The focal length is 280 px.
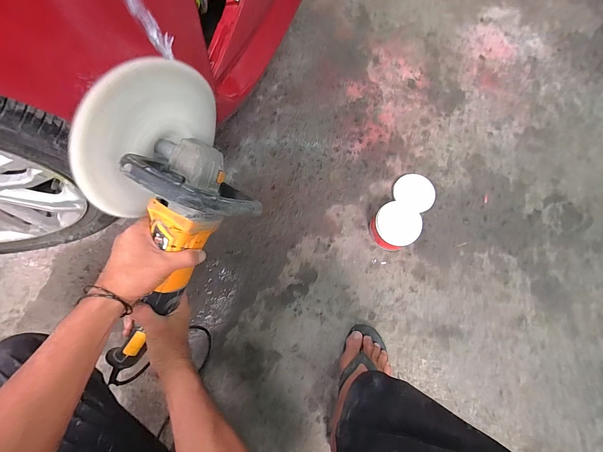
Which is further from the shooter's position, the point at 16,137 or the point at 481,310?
the point at 481,310

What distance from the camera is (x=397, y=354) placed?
2.154ft

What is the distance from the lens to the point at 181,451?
352 mm

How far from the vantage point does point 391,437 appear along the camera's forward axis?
0.35 metres

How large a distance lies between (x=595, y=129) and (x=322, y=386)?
1086 mm

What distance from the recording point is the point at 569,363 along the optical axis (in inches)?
25.69

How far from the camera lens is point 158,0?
0.32 m

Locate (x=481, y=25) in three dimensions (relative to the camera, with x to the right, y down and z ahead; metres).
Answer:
(0.607, -0.676, 0.955)

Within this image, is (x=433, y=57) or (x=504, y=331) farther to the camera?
(x=433, y=57)

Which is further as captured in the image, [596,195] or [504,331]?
[596,195]

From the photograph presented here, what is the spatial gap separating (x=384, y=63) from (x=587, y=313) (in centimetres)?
88.1

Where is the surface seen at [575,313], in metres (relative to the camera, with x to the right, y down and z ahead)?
(0.684, 0.219, 0.707)

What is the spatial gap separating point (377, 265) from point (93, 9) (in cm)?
67.6

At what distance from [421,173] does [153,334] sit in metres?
0.74

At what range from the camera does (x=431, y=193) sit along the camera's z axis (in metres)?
0.76

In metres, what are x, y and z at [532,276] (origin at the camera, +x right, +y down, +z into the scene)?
(0.591, 0.130, 0.726)

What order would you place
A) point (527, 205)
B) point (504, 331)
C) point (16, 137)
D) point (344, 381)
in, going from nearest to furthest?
point (16, 137) → point (344, 381) → point (504, 331) → point (527, 205)

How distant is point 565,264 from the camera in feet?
2.40

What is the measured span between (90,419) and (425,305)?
0.67 meters

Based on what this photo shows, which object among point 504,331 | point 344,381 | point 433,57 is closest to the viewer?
point 344,381

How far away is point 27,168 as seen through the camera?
18.49 inches

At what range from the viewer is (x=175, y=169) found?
1.287 feet

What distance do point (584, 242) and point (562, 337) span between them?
0.27 metres
